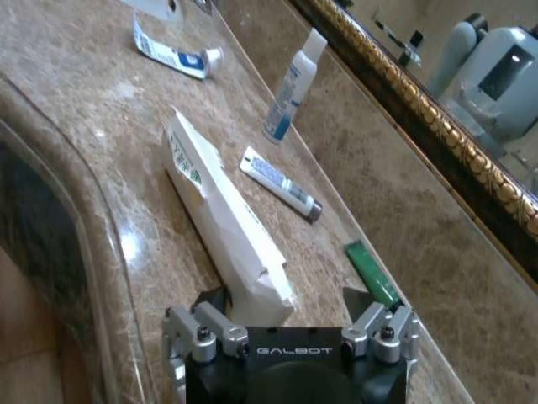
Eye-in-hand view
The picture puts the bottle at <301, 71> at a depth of 0.404 metres.
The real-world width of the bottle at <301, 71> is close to 0.036 metres.
